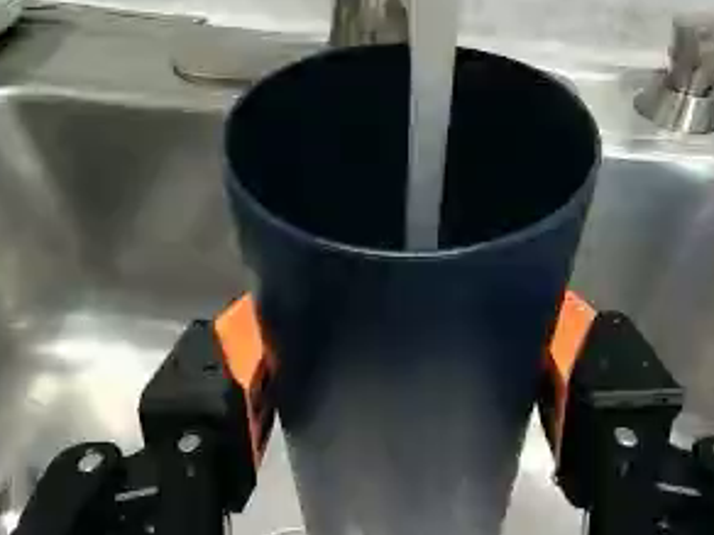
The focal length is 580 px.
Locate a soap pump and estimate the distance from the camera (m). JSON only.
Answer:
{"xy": [702, 64], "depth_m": 0.304}

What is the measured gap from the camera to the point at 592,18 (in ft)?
1.259

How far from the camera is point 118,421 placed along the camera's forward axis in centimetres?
43.6

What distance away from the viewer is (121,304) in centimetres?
45.5

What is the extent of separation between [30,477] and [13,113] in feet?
0.767

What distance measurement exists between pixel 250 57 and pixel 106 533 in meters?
0.318

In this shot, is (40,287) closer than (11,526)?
No

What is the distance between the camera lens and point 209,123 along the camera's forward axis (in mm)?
357

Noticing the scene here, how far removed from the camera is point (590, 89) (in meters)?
0.361

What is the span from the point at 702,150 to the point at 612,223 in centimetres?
6.6

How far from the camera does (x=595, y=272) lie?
0.365 m

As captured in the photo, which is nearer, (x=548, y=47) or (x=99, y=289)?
(x=548, y=47)

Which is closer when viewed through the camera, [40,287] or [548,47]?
[548,47]

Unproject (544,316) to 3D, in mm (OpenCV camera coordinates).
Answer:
(35, 9, 108)

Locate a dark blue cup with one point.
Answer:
(419,384)

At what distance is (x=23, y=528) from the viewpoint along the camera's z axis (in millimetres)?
118

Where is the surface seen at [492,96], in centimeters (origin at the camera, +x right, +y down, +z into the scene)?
(3.5, -4.4, 14.3)

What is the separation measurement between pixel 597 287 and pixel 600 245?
32 mm

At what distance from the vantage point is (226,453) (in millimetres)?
136
